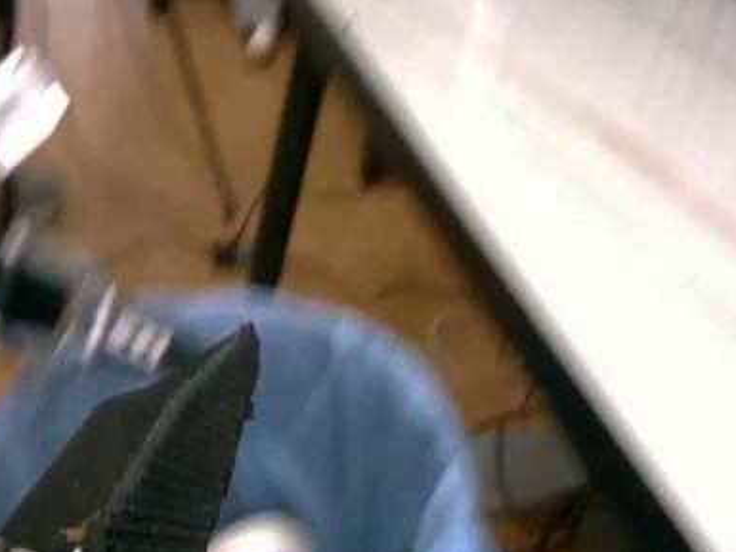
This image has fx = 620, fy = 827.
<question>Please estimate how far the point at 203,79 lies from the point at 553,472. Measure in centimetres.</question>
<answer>Looks like 122.5 centimetres.</answer>
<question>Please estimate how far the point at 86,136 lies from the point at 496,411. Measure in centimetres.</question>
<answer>Looks like 104.0 centimetres.</answer>
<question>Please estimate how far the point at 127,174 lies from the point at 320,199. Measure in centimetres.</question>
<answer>Looks like 42.1 centimetres.</answer>
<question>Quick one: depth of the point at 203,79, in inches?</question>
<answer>The depth is 70.2 inches.</answer>
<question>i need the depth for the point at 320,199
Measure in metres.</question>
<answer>1.521 metres or so.</answer>
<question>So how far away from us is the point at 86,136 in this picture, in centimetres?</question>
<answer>The depth is 152.5 centimetres.</answer>
